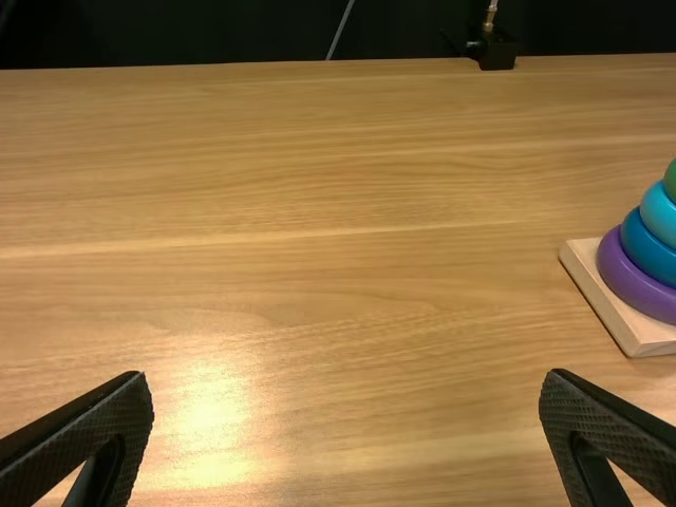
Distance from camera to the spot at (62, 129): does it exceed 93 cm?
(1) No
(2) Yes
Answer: 1
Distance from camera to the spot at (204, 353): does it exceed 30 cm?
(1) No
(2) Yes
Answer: 1
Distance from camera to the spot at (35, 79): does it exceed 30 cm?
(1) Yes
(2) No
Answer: 1
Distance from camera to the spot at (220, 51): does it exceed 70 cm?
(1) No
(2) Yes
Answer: 1
